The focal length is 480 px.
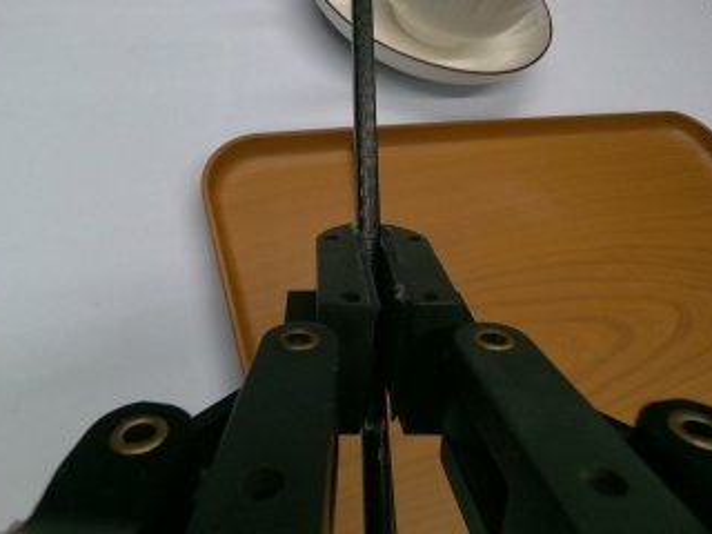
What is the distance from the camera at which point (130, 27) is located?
0.274m

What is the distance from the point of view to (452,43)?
32.2 cm

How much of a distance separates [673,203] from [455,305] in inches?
12.85

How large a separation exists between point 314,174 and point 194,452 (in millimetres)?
205

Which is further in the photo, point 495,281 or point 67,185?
point 495,281

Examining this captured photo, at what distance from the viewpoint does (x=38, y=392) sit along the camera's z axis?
0.172 m

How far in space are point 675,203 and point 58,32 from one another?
0.397m

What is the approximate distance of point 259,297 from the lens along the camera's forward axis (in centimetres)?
21.3

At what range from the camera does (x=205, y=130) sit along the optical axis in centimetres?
25.5

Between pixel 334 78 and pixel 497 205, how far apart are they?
0.419ft

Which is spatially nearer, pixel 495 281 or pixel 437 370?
pixel 437 370

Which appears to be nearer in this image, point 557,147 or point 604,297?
point 604,297

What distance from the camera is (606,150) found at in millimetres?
340

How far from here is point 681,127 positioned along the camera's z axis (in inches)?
14.83

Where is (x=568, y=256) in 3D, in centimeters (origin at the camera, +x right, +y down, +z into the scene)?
(12.1, -0.6, 28.0)

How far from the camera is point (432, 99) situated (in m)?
0.321

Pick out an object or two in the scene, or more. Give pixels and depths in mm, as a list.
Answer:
- chopstick [363, 134]: 112 mm

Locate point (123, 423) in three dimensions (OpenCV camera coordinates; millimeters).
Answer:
(-30, 20, 61)
